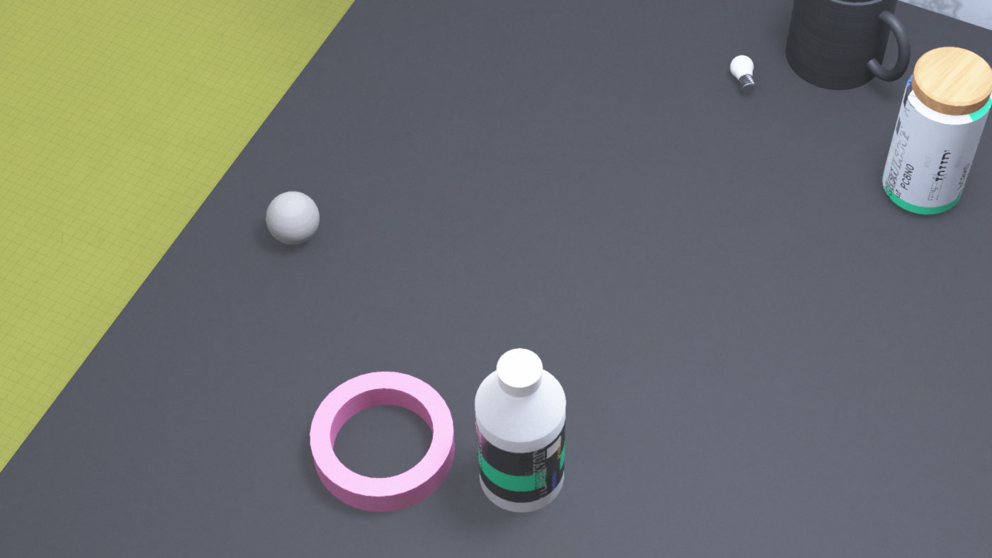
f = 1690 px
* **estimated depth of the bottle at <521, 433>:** 114 centimeters
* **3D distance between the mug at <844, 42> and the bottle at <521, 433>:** 48 centimeters
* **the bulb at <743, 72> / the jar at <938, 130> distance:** 21 centimeters
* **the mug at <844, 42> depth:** 140 centimeters
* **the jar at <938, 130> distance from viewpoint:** 128 centimeters
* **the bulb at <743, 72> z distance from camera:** 144 centimeters
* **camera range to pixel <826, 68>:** 143 centimeters
